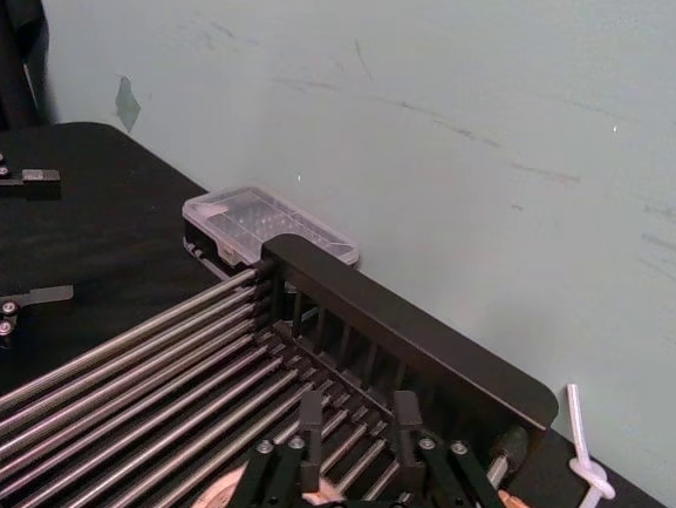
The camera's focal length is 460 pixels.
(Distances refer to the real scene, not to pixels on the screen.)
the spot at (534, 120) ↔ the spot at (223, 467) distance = 28.4 centimeters.
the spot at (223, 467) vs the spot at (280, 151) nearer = The spot at (223, 467).
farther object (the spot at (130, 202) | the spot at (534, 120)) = The spot at (130, 202).
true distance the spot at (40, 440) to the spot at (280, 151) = 31.1 centimeters.
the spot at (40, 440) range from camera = 24.6 centimeters.
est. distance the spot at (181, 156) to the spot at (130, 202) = 10.2 centimeters.
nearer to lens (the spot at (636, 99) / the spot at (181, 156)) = The spot at (636, 99).
